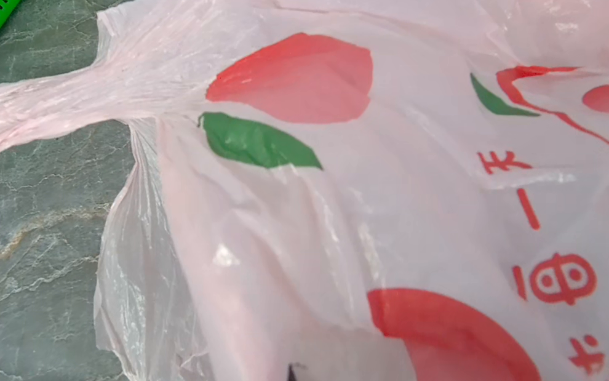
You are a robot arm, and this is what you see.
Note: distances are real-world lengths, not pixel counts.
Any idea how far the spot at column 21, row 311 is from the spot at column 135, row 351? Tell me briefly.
About 98 mm.
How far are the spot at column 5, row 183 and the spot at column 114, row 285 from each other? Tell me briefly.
It's about 131 mm.
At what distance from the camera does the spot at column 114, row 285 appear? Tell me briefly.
The depth is 240 mm.
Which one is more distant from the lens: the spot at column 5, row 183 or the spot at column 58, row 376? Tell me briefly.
It would be the spot at column 5, row 183.
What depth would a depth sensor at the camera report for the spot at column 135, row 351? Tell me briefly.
It's roughly 226 mm from the lens.
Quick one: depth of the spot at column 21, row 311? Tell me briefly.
I'd estimate 259 mm.
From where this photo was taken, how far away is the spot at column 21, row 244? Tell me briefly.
271 mm, roughly.
